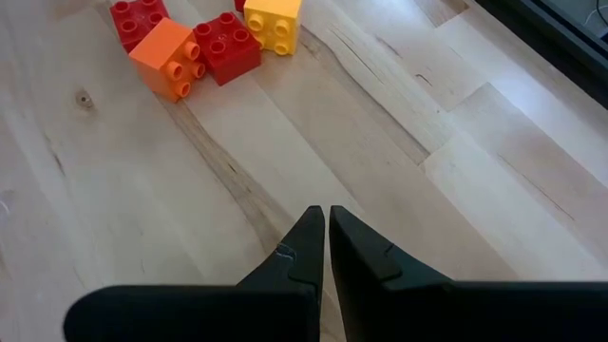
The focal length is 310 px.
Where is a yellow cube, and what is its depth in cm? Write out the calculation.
Position in the image: (271, 14)
Opposite edges: (248, 27), (298, 27)
Apparent span = 298 − 248 = 50 px
Physical span ≈ 3.1 cm
Depth = focal length × physical span / apparent span = 310 × 3.1 / 50 = 19.2 cm
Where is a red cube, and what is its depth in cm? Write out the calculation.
Position in the image: (231, 55)
Opposite edges: (212, 20), (241, 75)
Apparent span = √((241 − 212)² + (75 − 20)²) = 62 px
Physical span ≈ 3.6 cm
Depth = focal length × physical span / apparent span = 310 × 3.6 / 62 = 18.0 cm
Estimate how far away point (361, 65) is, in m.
0.210
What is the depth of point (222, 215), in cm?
16.6
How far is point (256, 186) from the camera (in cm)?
17.3
